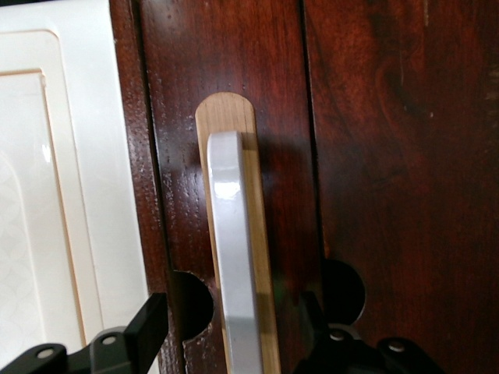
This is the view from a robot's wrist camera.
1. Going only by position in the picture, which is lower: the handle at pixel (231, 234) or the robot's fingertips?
In the picture, the robot's fingertips appear lower than the handle at pixel (231, 234).
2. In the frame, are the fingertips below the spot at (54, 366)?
No.
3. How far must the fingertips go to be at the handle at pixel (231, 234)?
Distance is 5.3 cm.
